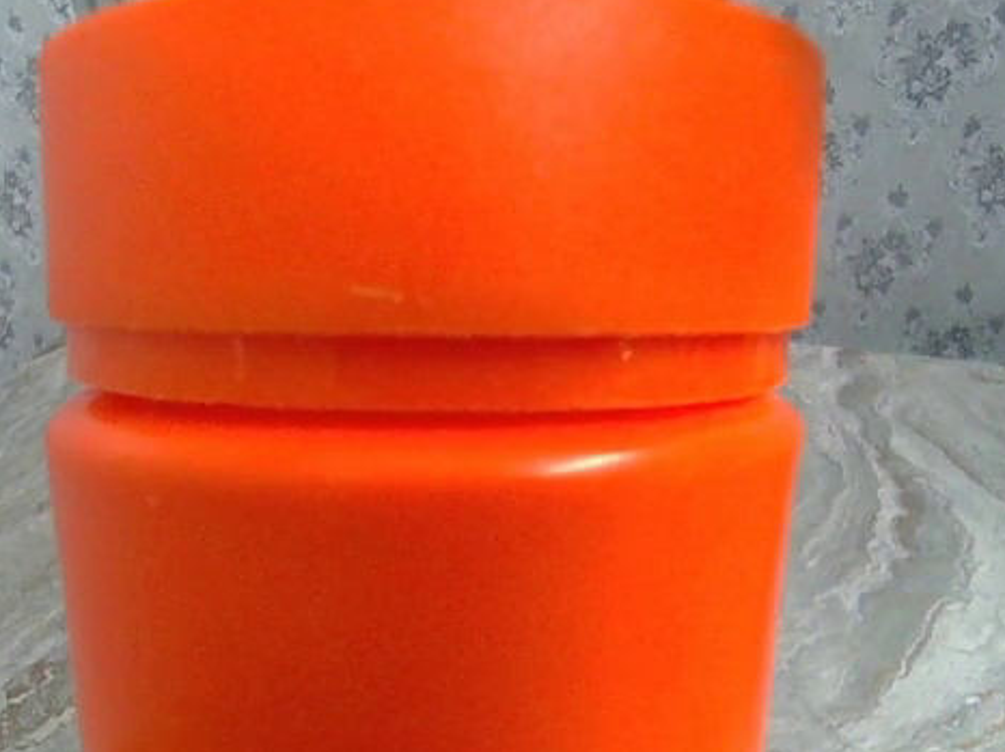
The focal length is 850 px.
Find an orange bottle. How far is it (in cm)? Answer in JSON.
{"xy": [430, 261], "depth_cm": 4.1}
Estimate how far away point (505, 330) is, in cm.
4.2
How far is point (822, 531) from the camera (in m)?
0.435
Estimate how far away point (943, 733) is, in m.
0.339
